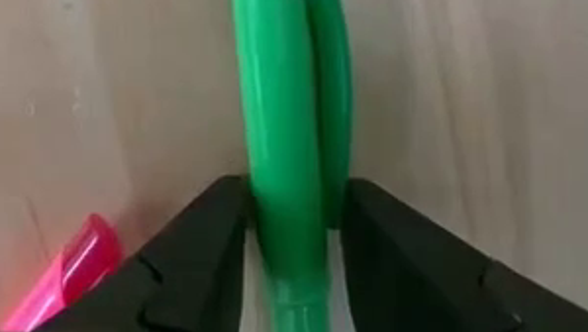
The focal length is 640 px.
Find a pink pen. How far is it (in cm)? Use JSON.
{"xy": [61, 281], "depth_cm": 9.8}
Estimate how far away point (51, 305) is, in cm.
9.8
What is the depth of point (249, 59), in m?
0.09
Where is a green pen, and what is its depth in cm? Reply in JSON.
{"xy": [287, 77], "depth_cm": 9.2}
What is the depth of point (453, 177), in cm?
10.8
